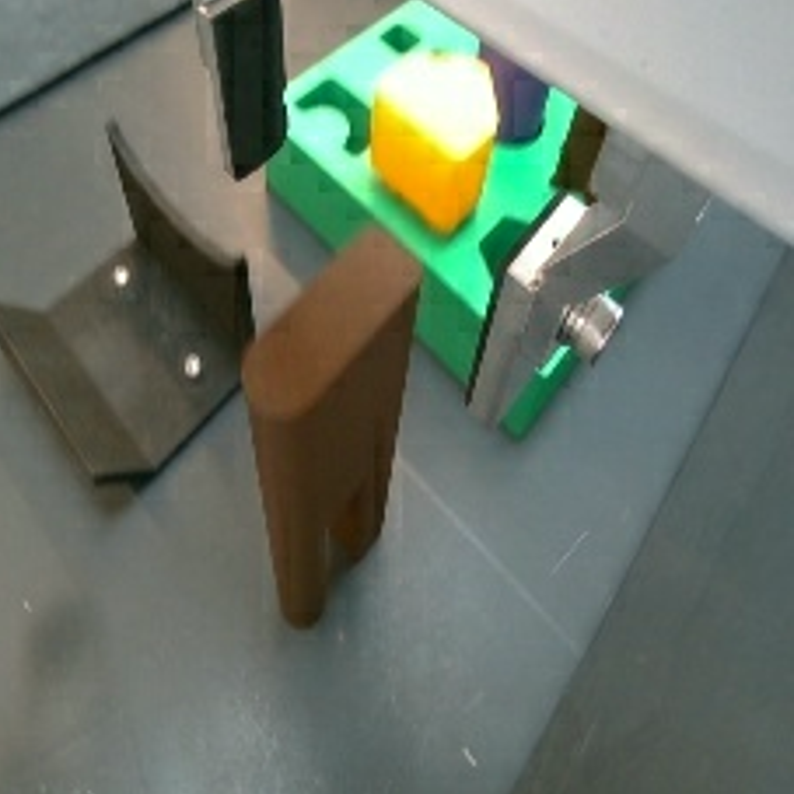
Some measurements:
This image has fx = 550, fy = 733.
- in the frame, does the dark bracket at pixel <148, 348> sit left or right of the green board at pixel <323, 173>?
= left
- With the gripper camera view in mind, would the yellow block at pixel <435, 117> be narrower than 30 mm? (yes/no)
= No
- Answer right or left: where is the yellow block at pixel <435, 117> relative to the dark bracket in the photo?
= right
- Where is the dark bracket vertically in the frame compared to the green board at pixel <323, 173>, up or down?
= down
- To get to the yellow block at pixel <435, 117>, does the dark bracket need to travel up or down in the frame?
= up
